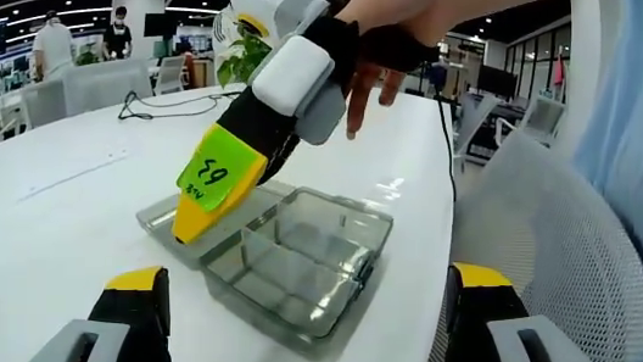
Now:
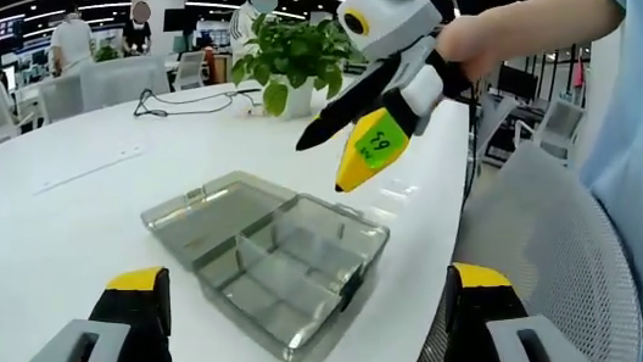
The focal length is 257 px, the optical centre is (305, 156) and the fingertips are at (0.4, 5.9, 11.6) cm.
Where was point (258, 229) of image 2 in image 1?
[262, 224]
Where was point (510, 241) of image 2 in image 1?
[508, 231]
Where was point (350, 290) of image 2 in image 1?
[364, 277]
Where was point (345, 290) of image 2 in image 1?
[361, 276]
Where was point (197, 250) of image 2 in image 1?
[201, 247]
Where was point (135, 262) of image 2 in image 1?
[134, 262]
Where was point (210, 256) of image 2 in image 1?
[215, 252]
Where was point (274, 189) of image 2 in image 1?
[272, 185]
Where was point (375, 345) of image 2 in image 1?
[391, 331]
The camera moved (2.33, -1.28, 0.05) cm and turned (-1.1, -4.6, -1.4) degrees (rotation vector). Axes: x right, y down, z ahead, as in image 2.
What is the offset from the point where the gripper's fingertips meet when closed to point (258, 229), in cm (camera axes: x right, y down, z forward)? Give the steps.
Same point in image 1: (262, 224)
Lens distortion: small
Without the rotation = (262, 224) rotated by (1.1, 4.6, 1.4) degrees = (282, 217)
Disparity in x = 282 - 258 = 24 px
Pixels from centre = 282 - 305 = -23 px
Depth = (focal length * move right - pixels from centre * move ahead) / disparity = (257 * 2.33 - (-23) * 0.05) / 24 = (598.81 - (-1.15)) / 24 = 599.96 / 24 = 25.0 cm
Right of the camera ≈ -4.8 cm
Down from the camera ≈ 7.4 cm
From the fingertips = (right, down, depth) - fingertips = (-4.8, 7.4, 25.0) - (0.4, 5.9, 11.6) = (-5.2, 1.5, 13.4) cm
If I closed now, would that point be between the fingertips? no
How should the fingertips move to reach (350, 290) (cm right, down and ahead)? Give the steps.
Same point in image 1: (364, 277)
Lens distortion: noticeable, but triangulation still works here
Without the rotation = (364, 277) rotated by (1.1, 4.6, 1.4) degrees = (383, 275)
Disparity in x = 383 - 350 = 33 px
Pixels from centre = 383 - 305 = 78 px
Depth = (focal length * move right - pixels from centre * move ahead) / disparity = (257 * 2.33 - 78 * 0.05) / 33 = (598.81 - 3.9) / 33 = 594.91 / 33 = 18.0 cm
Right of the camera ≈ 3.5 cm
Down from the camera ≈ 10.5 cm
From the fingertips = (right, down, depth) - fingertips = (3.5, 10.5, 18.0) - (0.4, 5.9, 11.6) = (3.1, 4.6, 6.4) cm
If I closed now, would that point be between the fingertips? no
